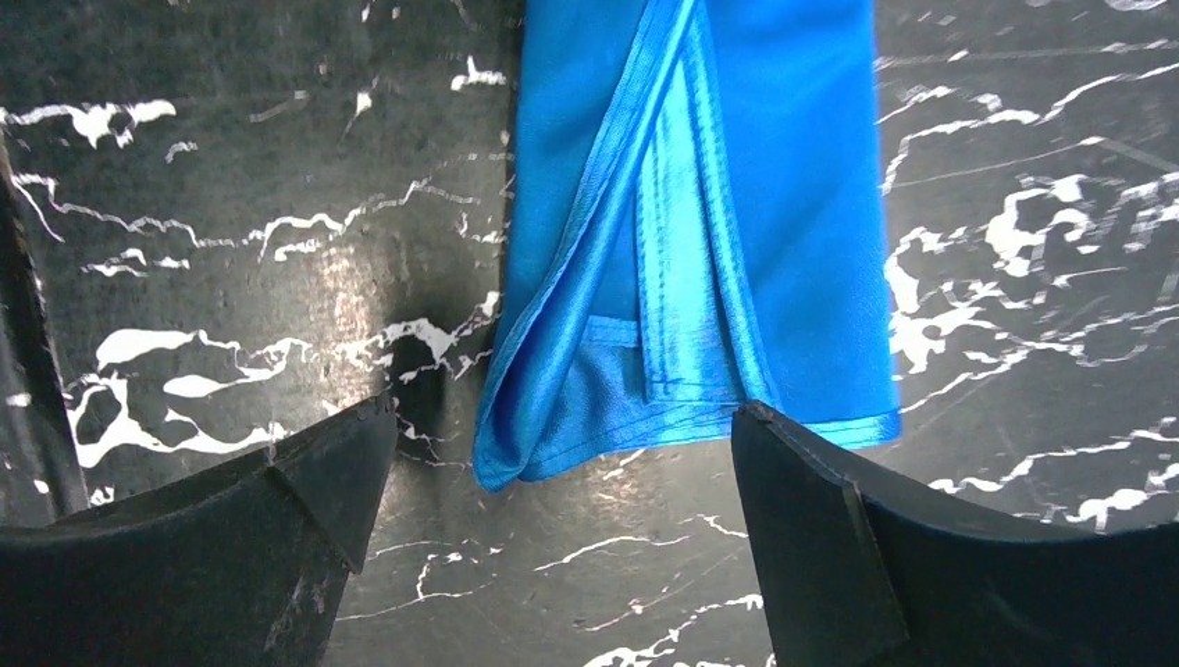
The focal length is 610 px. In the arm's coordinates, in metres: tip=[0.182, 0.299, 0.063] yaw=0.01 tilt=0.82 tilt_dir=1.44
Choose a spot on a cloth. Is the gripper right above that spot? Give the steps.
Cloth: pixel (698, 288)
Going straight down, the gripper lands at: (548, 394)
Error right in the picture ≈ 0.050 m
Error up in the picture ≈ 0.031 m
Picture right, in the arm's axes = (cos(yaw), sin(yaw)) = (cos(0.01), sin(0.01)) = (1.000, 0.010)
Picture up, in the arm's axes = (-sin(yaw), cos(yaw)) = (-0.010, 1.000)
Move = error right × picture right + error up × picture up = 0.050 × (1.000, 0.010) + 0.031 × (-0.010, 1.000) = (0.050, 0.032) m
Goal = tip + move = (0.182, 0.299) + (0.050, 0.032) = (0.232, 0.331) m
Length of the move = √(0.050² + 0.032²) = 0.059 m
Lined up (within 0.02 m)? 0.059 ≥ 0.02, so no
